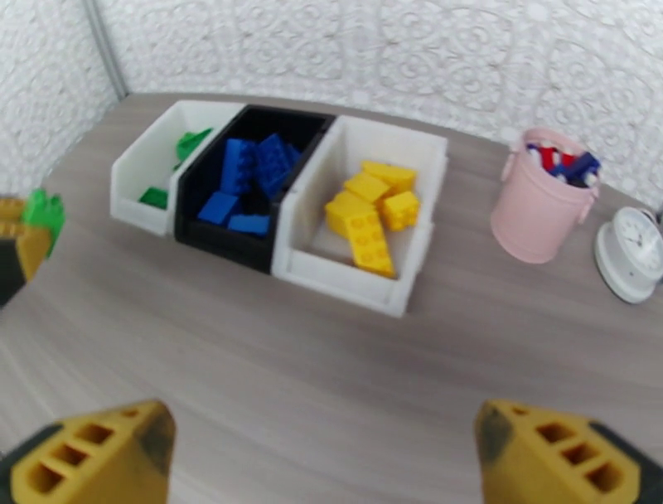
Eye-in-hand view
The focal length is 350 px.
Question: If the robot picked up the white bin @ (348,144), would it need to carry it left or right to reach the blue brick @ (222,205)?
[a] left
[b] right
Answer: a

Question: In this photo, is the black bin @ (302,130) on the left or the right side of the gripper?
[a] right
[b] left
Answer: b

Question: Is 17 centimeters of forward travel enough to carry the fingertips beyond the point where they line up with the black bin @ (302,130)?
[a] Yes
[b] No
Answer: b

